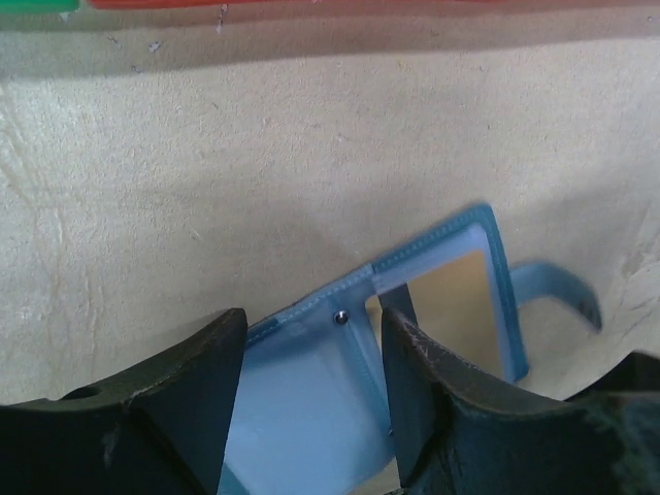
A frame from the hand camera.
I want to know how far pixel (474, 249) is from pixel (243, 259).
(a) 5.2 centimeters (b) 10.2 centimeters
(b)
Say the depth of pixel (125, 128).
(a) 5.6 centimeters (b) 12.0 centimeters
(b)
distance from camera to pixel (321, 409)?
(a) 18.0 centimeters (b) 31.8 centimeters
(a)
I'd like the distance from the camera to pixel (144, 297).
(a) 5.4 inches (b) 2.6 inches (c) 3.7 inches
(a)
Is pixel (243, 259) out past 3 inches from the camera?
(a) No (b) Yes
(b)
